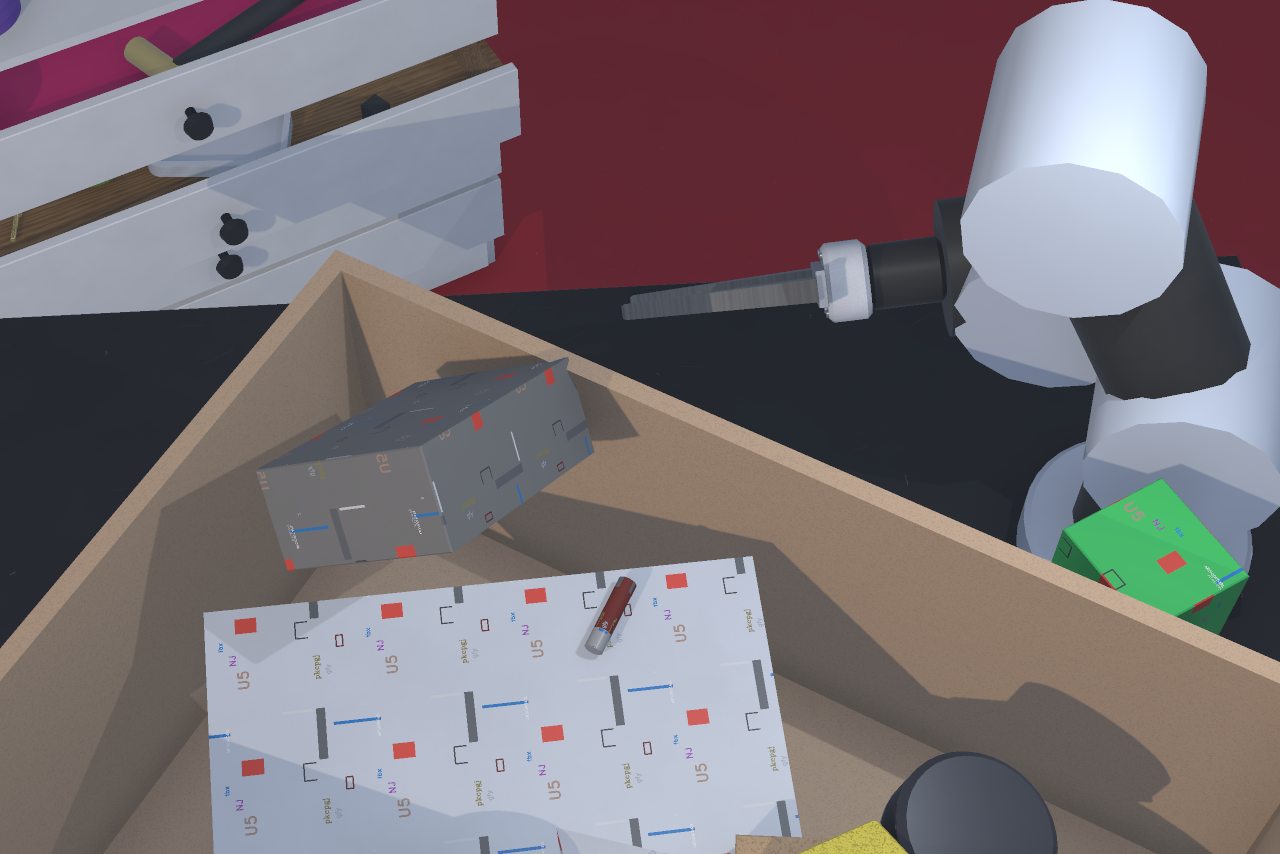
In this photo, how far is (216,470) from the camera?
1030 millimetres

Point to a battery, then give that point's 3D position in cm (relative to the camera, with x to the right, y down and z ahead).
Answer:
(610,615), at (-1.6, 10.0, 101.0)

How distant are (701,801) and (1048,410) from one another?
0.45m

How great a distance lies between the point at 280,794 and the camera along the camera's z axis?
3.169ft

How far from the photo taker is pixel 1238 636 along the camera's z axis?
1192 mm

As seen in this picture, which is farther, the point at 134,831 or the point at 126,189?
the point at 126,189

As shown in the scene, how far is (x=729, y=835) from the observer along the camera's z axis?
0.97m

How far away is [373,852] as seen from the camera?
3.138ft

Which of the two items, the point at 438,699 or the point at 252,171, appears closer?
the point at 438,699

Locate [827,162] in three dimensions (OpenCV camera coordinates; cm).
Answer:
(23.5, -33.2, 237.6)

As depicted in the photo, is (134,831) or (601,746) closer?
(601,746)

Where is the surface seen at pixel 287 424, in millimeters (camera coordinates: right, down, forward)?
(-202, -1, 1087)

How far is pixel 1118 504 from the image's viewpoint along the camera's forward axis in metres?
1.02

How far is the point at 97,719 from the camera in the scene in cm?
102.1

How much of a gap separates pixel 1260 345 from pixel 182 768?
669mm

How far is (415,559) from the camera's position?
1.21 m

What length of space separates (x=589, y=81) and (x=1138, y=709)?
1.60 meters

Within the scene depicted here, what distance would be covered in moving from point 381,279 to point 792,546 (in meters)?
0.28
